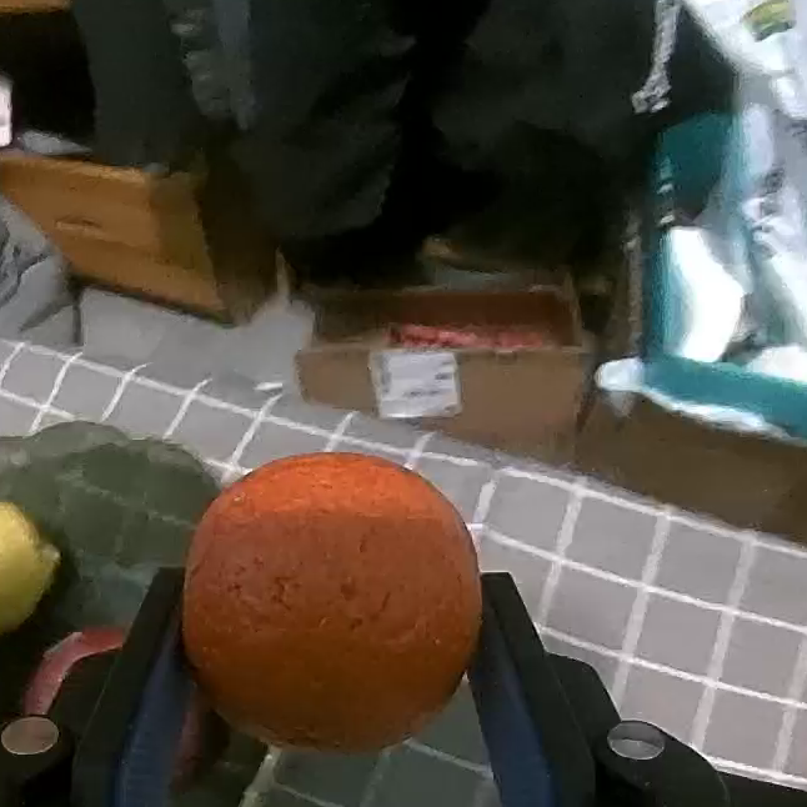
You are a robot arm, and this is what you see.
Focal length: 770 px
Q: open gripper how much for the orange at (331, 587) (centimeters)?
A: 4.0 cm
